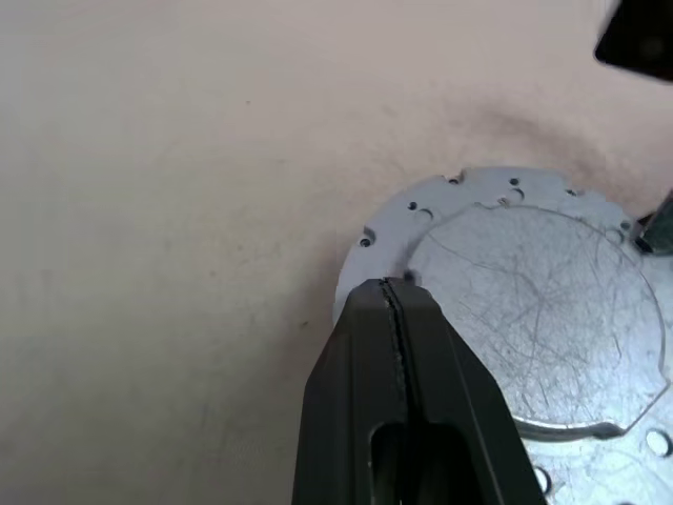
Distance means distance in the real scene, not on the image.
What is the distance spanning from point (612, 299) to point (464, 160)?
119mm

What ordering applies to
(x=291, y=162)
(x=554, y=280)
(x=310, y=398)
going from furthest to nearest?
(x=291, y=162) > (x=554, y=280) > (x=310, y=398)

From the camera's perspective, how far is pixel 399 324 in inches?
2.84

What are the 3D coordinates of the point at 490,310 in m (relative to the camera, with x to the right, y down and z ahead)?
(0.034, 0.014, 0.096)

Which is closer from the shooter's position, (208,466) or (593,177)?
(208,466)

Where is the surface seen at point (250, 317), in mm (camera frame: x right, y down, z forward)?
(-29, 21, 133)

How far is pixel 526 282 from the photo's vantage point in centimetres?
10.0

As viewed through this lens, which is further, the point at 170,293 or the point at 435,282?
the point at 170,293

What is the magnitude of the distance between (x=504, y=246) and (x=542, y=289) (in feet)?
0.047

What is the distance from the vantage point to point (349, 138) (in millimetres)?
204

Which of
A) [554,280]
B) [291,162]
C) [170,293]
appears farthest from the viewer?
[291,162]

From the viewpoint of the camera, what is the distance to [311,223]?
0.537 feet

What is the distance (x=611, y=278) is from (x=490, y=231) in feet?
0.100

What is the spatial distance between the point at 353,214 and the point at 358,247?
6.0 cm

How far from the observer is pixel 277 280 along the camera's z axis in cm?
14.4

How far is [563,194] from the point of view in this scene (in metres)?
0.118

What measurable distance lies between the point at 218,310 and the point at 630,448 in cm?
11.1

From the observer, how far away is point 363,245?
0.376ft

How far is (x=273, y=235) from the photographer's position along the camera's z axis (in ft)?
0.516

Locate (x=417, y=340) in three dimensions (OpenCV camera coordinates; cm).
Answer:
(1.2, 1.4, 6.7)

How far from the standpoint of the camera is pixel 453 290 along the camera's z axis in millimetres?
100

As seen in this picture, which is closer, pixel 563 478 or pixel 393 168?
pixel 563 478

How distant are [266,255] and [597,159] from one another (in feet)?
0.585
